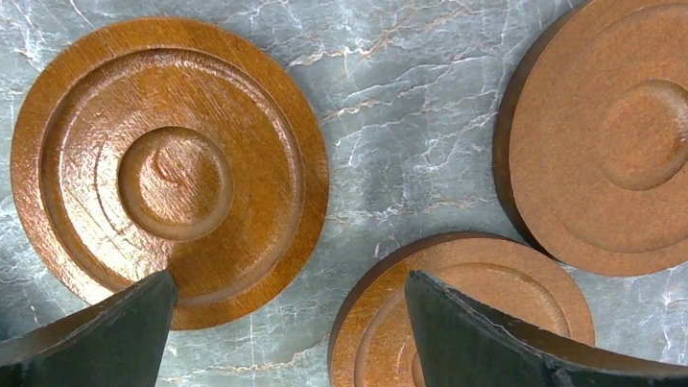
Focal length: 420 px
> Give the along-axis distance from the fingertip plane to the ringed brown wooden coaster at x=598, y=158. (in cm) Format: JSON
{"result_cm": 3.8}
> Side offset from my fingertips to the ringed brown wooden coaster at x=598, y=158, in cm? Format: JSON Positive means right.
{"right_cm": 11.7}
